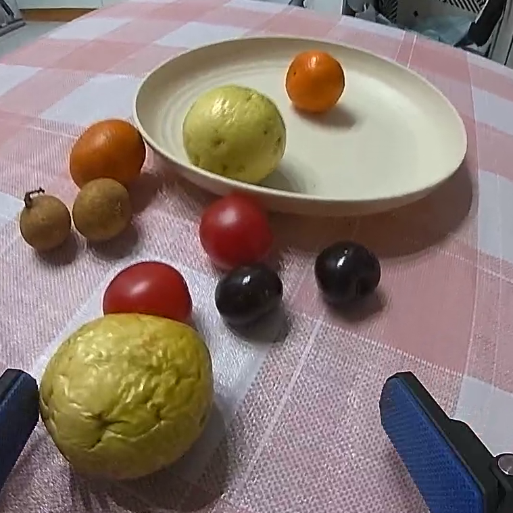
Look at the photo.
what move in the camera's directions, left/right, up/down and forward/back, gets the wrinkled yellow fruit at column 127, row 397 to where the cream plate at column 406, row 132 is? Right: 14.3 cm, up: 11.4 cm, forward: 13.5 cm
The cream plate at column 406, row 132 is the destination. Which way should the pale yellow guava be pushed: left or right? Right
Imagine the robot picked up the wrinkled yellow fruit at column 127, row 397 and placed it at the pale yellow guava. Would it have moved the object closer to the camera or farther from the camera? Farther
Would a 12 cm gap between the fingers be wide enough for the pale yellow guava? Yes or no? Yes
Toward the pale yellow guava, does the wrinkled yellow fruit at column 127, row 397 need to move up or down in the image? Up
